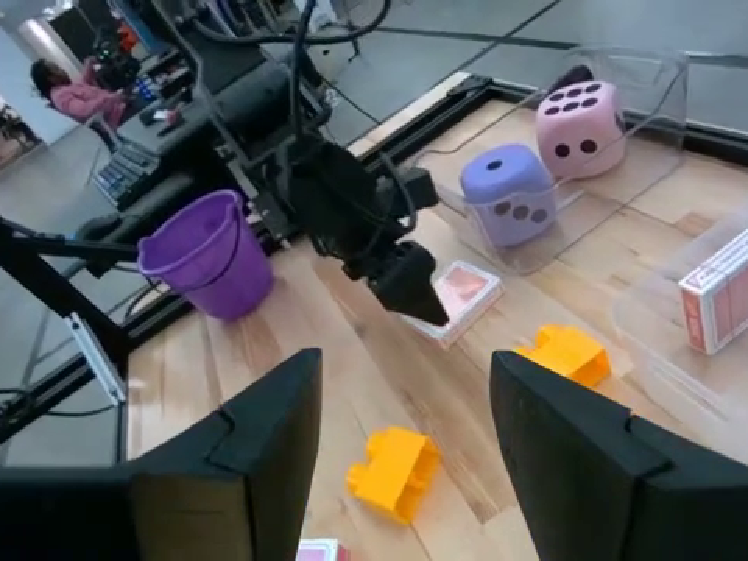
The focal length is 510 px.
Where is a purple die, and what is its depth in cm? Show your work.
Location: (507, 184)
Endpoints: (489, 151), (532, 238)
Apparent size = √((532 − 489)² + (238 − 151)²) = 97 px
Physical size ≈ 10.4 cm
Depth = focal length × physical size ÷ apparent size = 510 × 10.4 ÷ 97 = 54.7 cm
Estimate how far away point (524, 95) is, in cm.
77.2
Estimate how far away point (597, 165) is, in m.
0.559
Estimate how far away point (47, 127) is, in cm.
503.8
